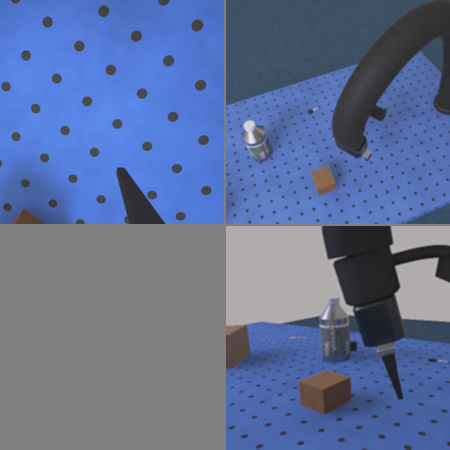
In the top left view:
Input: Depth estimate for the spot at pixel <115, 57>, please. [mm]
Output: It's 165 mm away.
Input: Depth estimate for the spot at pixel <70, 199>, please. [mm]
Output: It's 180 mm away.
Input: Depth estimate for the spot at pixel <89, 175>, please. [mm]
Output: It's 178 mm away.
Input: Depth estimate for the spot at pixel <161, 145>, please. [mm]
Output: It's 180 mm away.
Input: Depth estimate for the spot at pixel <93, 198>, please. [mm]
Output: It's 182 mm away.
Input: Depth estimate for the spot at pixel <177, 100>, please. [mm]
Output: It's 175 mm away.
